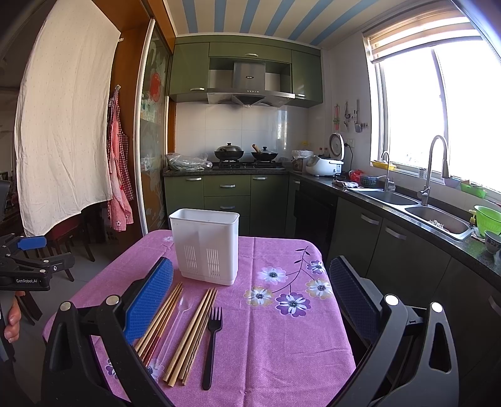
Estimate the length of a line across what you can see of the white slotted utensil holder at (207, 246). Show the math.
Physical span ~ 16.6 cm
Opposite edges: (202, 281), (204, 209)
Apparent span = sqrt((204 - 202)**2 + (281 - 209)**2) = 72 px
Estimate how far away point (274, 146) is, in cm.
239.7
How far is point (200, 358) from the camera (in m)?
0.228
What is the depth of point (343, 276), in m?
0.091
